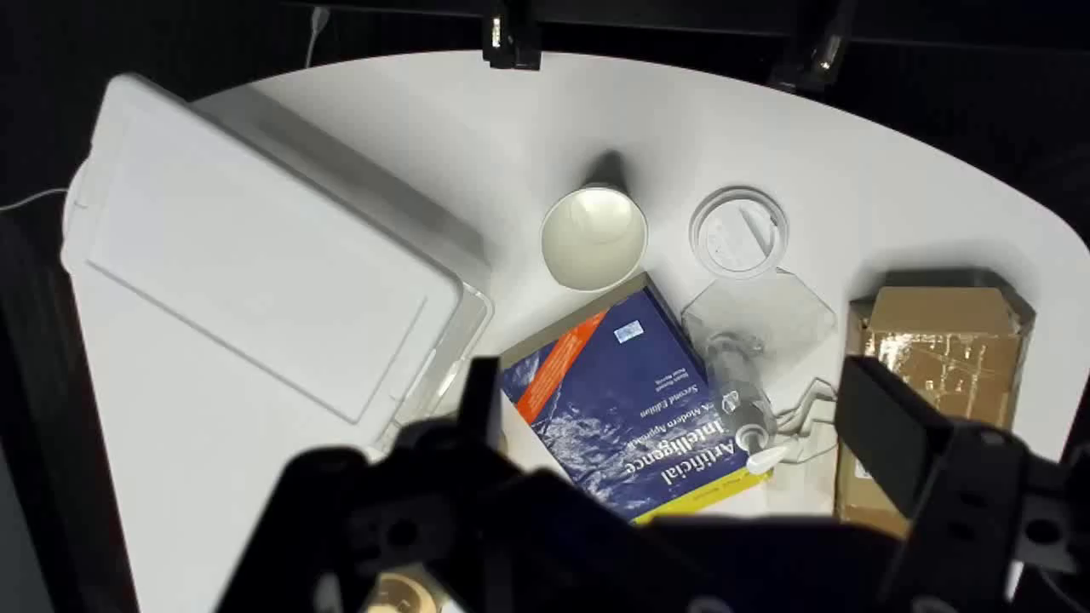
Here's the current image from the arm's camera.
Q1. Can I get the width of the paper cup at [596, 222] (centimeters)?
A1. approximately 8.8cm

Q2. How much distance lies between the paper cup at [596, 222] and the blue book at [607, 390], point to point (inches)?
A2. approximately 6.5in

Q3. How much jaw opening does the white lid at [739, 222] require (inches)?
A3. approximately 3.5in

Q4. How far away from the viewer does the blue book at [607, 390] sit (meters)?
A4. approximately 0.602m

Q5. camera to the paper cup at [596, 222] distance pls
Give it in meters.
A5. approximately 0.541m

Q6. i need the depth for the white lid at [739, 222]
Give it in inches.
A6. approximately 23.2in

